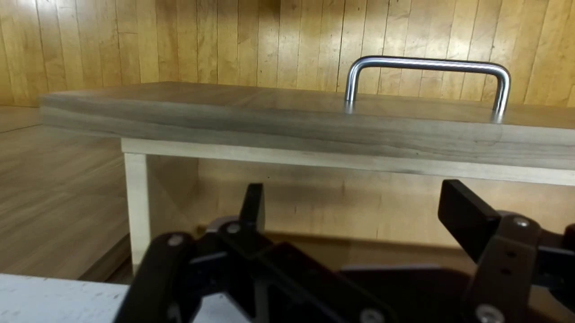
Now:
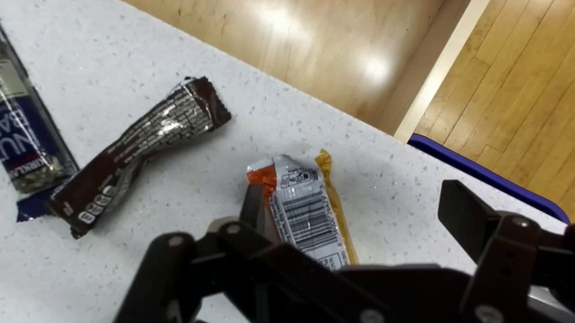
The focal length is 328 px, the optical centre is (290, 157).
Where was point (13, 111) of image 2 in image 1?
out of view
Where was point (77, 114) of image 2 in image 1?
out of view
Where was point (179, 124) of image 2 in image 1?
out of view
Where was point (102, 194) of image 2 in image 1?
out of view
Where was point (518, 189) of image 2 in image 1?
out of view
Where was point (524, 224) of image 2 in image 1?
on the gripper
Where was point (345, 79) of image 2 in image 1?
[543, 192]
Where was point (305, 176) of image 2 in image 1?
out of view
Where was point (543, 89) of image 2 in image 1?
out of view
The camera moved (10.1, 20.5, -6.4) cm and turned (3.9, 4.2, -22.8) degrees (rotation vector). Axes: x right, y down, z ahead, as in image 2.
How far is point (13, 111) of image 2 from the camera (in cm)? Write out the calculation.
In image 1: out of view, so can't triangulate
Depth ≈ 19.7 cm
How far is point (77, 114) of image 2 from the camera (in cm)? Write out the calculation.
In image 1: out of view, so can't triangulate
Depth ≈ 21.1 cm
